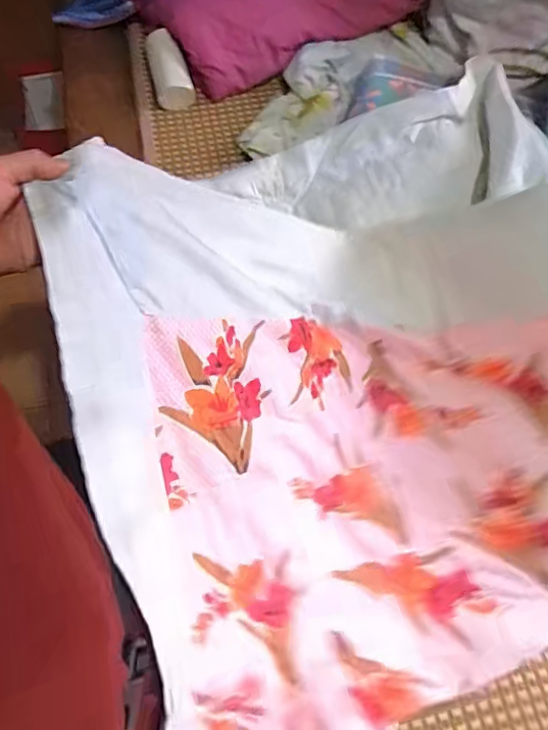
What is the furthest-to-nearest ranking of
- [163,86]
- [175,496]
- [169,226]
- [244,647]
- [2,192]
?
[163,86] → [244,647] → [175,496] → [169,226] → [2,192]

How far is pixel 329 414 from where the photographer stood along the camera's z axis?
2.123 ft

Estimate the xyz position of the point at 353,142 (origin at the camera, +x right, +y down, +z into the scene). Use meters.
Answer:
(0.100, -0.293, 0.717)

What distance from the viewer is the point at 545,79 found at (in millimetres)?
861

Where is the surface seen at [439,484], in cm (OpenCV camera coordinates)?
(17.5, 11.7, 71.2)

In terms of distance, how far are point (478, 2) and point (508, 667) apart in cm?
85.7

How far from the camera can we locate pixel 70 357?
38.7 cm

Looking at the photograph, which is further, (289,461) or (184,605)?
(289,461)

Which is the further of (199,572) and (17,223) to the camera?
(199,572)

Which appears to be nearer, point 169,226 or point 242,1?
point 169,226

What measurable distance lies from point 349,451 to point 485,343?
18.8 cm

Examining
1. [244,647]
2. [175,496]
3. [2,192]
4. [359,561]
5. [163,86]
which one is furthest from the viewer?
[163,86]

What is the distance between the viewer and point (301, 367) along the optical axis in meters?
0.60

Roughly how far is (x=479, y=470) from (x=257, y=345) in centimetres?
31.5

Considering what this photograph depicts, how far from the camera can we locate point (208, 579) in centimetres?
53.5

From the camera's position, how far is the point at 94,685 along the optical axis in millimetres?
273

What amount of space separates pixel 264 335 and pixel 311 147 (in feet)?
1.01

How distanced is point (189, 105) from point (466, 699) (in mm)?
802

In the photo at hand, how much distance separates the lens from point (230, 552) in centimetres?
55.7

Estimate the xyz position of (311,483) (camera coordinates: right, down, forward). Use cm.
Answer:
(3.1, 10.5, 62.2)

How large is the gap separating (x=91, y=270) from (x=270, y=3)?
0.68 meters

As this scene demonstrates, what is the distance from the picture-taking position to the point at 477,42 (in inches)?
33.74

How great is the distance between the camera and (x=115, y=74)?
84.3 centimetres
